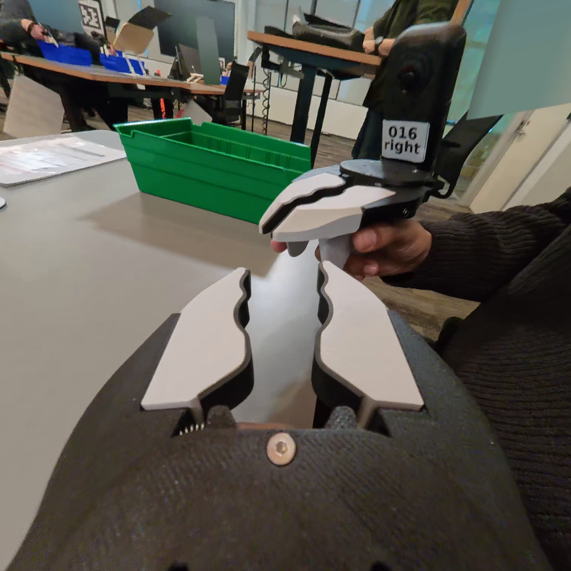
Q: For my depth test, please say which of the green bin near (216, 173) and the paper sheet near (52, 157) is the farther object.
A: The paper sheet.
Q: Give me the depth of point (402, 255). (in centimeters)
A: 22.7 cm.
Q: Calculate the distance from the grey table near (77, 278) to the paper sheet near (52, 157). (in centimeters)
A: 43.1 cm.
Q: How much distance lies between the green bin near (216, 173) and point (133, 482), point to point (centimeters)?
A: 39.7 cm.
